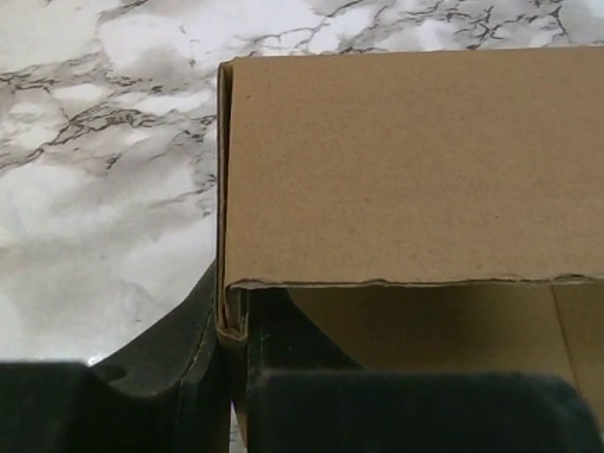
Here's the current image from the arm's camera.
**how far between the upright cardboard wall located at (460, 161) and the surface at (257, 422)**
75 mm

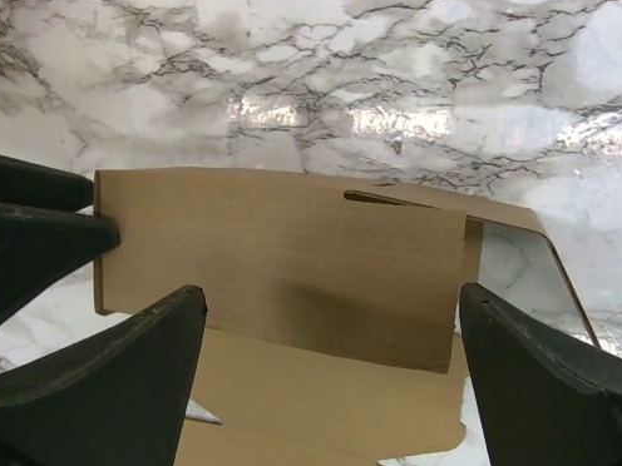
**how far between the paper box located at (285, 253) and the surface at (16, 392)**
104 mm

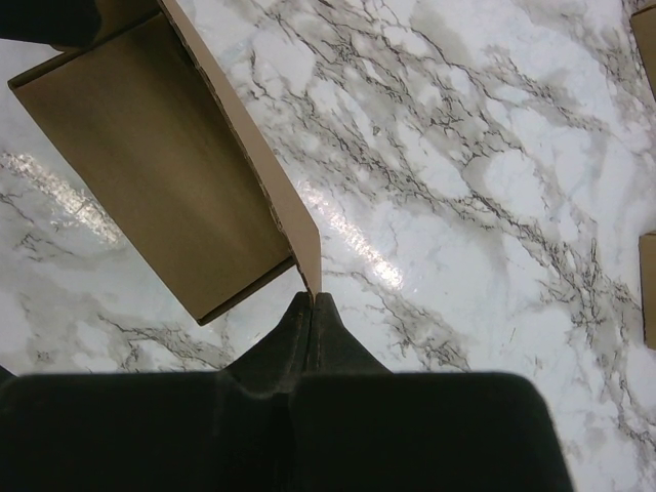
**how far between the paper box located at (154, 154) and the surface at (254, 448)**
131 mm

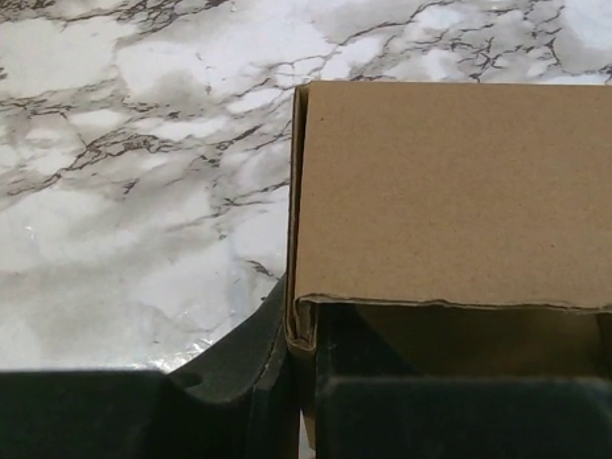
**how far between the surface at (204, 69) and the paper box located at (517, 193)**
176 mm

